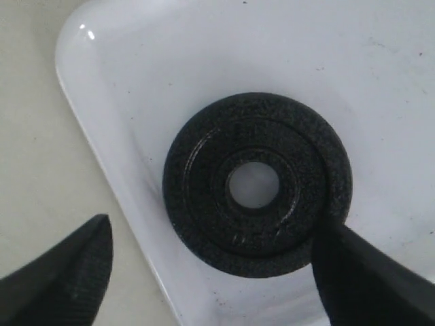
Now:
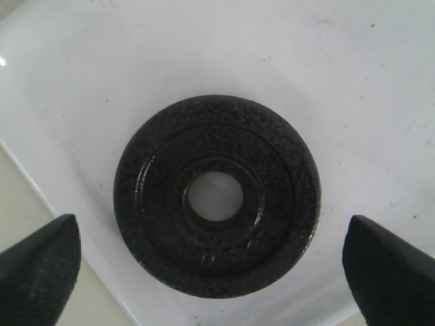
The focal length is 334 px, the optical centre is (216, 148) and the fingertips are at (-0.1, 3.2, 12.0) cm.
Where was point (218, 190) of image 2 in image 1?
[256, 179]
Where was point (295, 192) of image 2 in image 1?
[329, 192]
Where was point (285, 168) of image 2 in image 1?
[324, 168]
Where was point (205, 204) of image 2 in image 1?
[242, 190]
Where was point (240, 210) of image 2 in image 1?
[274, 201]
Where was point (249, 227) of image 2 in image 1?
[281, 217]
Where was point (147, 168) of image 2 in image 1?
[198, 149]
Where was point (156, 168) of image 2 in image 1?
[206, 150]
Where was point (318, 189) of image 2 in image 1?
[350, 192]
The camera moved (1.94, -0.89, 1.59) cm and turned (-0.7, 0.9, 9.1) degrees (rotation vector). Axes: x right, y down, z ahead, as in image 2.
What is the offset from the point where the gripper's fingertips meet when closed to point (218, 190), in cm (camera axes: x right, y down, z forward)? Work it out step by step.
Same point in image 1: (256, 179)
Lens distortion: small
Corrected for the turn = (256, 179) rotated by (0.7, -0.9, -9.1) degrees = (255, 169)
Shift in x = 255 - 218 = 37 px
Pixels from centre = 255 - 216 = 39 px
Depth = (focal length · move right - pixels from centre · move ahead) / shift = (334 · 1.94 - 39 · 1.59) / 37 = (647.96 - 62.01) / 37 = 585.95 / 37 = 15.8 cm
Right of the camera = (x - centre x) · depth / focal length = (218 - 216) · 15.8 / 334 = 0.1 cm
Down from the camera = (y - centre y) · depth / focal length = (190 - 148) · 15.8 / 334 = 2.0 cm
Offset = (right, down, depth) - fingertips = (0.1, 2.0, 15.8) - (-0.1, 3.2, 12.0) = (0.2, -1.2, 3.8) cm
Between the fingers? no
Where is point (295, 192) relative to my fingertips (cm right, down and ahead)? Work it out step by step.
Same point in image 1: (329, 192)
Lens distortion: small
Corrected for the turn = (329, 192) rotated by (0.7, -0.9, -9.1) degrees = (328, 170)
Shift in x = 328 - 295 = 33 px
Pixels from centre = 328 - 216 = 112 px
Depth = (focal length · move right - pixels from centre · move ahead) / shift = (334 · 1.94 - 112 · 1.59) / 33 = (647.96 - 178.08) / 33 = 469.88 / 33 = 14.2 cm
Right of the camera = (x - centre x) · depth / focal length = (295 - 216) · 14.2 / 334 = 3.4 cm
Down from the camera = (y - centre y) · depth / focal length = (192 - 148) · 14.2 / 334 = 1.9 cm
Offset = (right, down, depth) - fingertips = (3.4, 1.9, 14.2) - (-0.1, 3.2, 12.0) = (3.5, -1.3, 2.2) cm
Between the fingers? no
